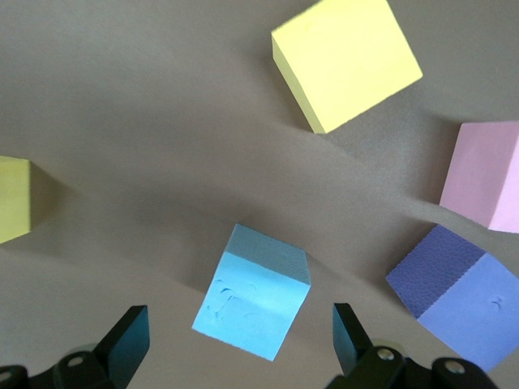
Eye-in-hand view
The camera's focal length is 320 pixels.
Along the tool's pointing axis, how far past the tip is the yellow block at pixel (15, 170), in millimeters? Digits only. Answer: 84
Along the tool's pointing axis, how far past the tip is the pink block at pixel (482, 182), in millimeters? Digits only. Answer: 39
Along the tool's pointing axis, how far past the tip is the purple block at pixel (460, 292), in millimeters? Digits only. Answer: 28
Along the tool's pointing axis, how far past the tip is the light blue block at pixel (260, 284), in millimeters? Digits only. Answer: 35
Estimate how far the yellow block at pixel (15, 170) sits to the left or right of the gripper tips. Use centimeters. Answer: left: 17.6
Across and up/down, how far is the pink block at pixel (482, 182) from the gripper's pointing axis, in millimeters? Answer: right: 151, then up: 64
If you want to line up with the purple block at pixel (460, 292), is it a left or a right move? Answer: right
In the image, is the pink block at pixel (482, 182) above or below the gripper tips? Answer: above
